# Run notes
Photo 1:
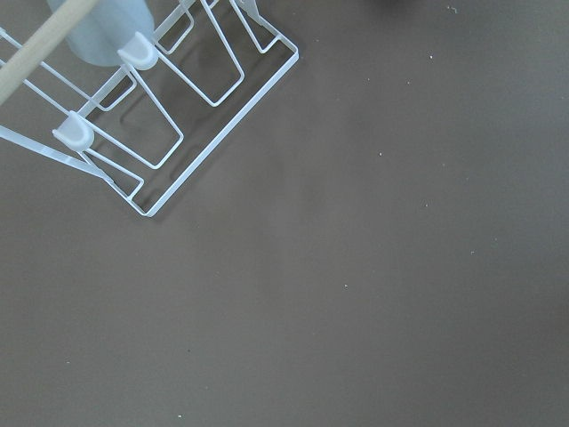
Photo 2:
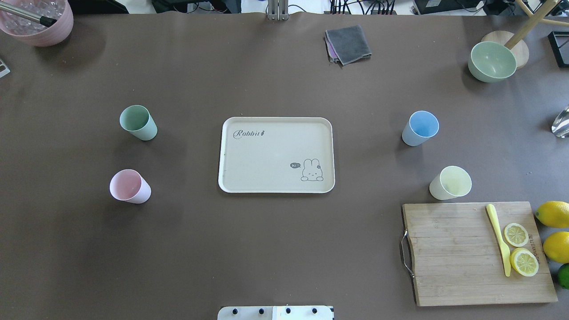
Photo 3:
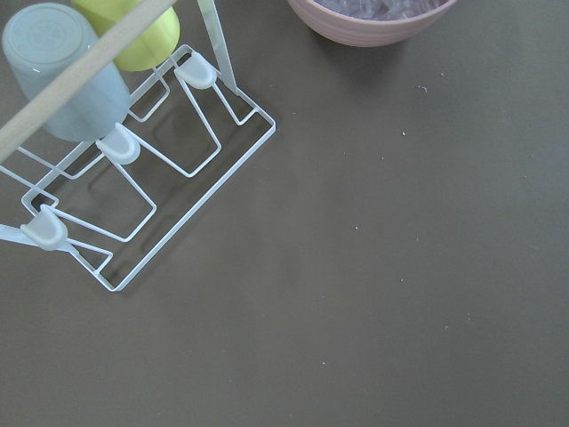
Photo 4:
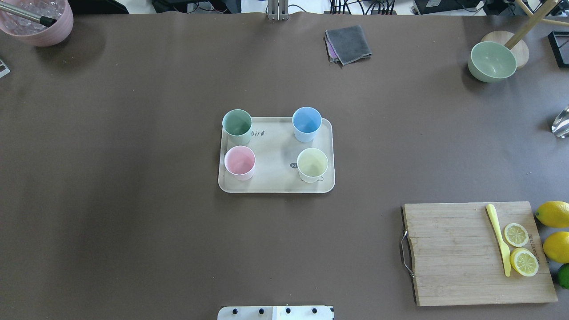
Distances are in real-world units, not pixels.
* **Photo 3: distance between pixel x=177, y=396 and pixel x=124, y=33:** 30.7 centimeters
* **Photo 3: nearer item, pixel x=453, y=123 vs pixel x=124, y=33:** Pixel x=124, y=33
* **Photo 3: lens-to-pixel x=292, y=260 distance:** 40.3 centimeters
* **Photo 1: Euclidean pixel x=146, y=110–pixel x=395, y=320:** 32.7 centimeters
